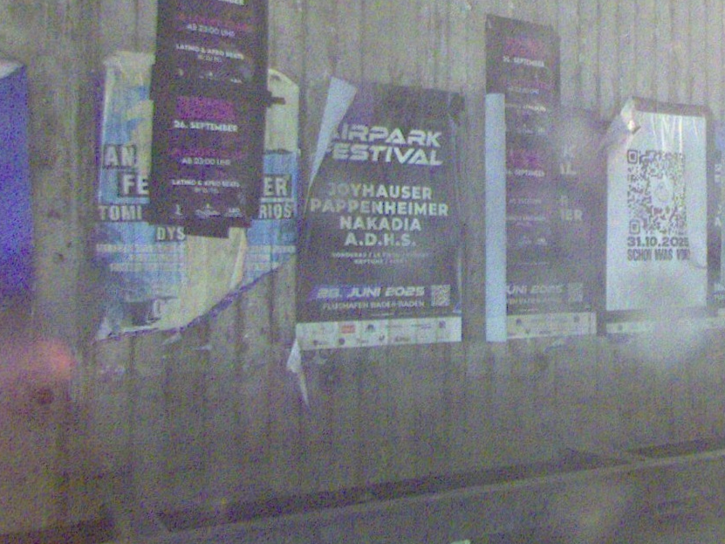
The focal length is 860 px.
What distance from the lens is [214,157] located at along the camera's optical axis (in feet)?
8.64

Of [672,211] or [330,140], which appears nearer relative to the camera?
[330,140]

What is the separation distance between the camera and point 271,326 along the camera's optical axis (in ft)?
8.91

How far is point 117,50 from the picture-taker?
8.30 feet

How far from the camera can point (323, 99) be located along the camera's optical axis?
2.76 meters

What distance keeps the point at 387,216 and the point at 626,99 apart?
3.73ft

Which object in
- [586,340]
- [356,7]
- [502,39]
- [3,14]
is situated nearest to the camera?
[3,14]

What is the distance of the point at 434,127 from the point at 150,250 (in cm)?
102

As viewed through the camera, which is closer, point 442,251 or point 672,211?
point 442,251

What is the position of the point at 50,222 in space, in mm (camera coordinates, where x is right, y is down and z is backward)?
(-842, -132, -2498)

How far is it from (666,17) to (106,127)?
7.36 feet

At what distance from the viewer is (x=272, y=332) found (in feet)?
8.91

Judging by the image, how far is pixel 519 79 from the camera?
3106 millimetres

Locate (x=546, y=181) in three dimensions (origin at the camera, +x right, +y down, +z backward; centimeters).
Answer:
(69, -33, -315)

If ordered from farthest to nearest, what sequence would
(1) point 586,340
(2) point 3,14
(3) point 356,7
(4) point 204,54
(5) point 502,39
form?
(1) point 586,340, (5) point 502,39, (3) point 356,7, (4) point 204,54, (2) point 3,14

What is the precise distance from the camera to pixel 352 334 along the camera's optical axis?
2848 mm

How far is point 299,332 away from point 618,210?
139cm

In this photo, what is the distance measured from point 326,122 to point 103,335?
0.91 meters

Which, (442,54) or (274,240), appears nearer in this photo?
(274,240)

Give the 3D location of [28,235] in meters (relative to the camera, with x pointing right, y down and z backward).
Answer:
(-0.89, -0.10, -2.48)

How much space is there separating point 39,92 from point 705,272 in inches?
102

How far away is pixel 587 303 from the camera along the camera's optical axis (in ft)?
10.6

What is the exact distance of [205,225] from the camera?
2.64 m
